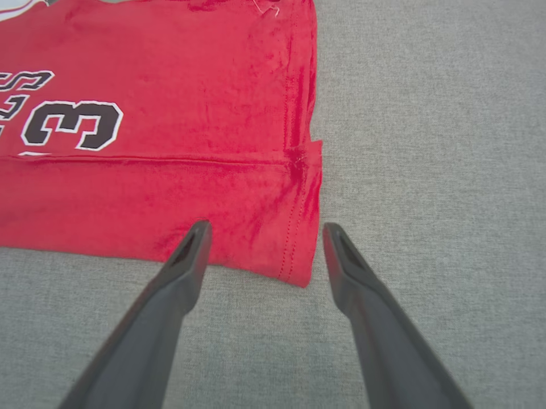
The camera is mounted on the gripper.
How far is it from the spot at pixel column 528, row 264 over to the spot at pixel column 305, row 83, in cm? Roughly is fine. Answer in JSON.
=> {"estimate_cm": 18}
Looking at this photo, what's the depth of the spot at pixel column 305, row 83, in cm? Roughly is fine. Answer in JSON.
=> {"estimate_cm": 20}
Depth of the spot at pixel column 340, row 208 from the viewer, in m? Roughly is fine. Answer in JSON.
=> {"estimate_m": 0.18}
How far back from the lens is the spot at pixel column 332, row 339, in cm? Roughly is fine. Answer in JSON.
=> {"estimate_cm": 16}
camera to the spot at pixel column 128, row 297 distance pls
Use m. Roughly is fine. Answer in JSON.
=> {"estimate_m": 0.17}
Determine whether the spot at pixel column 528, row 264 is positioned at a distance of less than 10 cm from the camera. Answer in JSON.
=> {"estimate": false}
